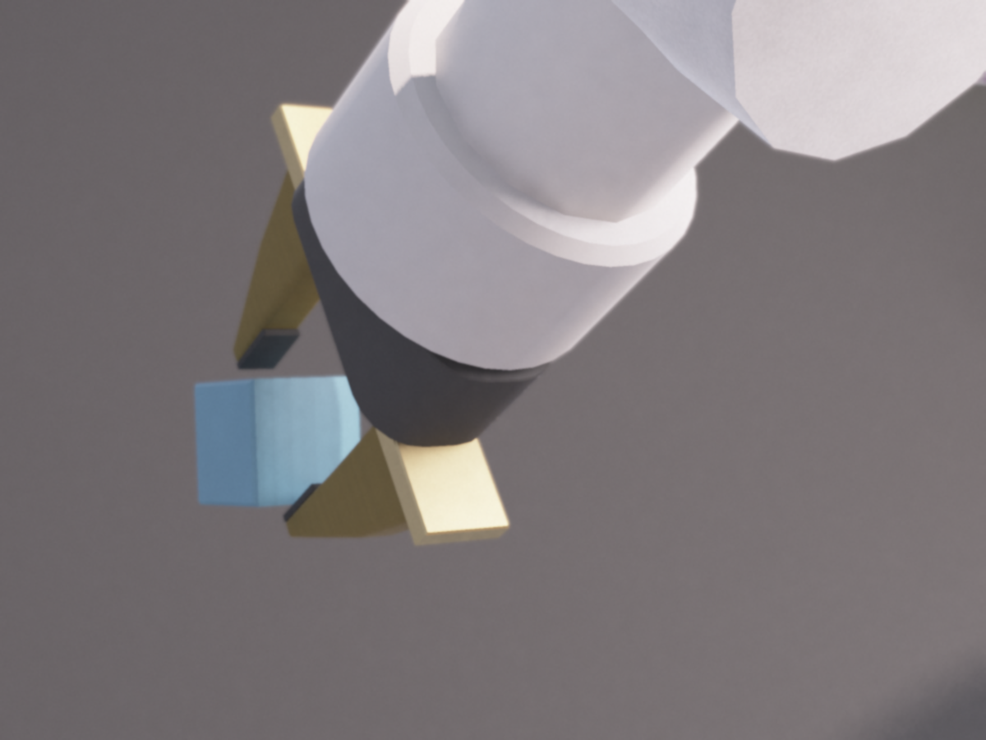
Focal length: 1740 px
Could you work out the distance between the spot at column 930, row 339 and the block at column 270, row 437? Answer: about 454 millimetres
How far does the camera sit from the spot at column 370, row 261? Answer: about 354 millimetres
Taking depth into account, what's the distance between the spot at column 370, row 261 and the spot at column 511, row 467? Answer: about 386 millimetres
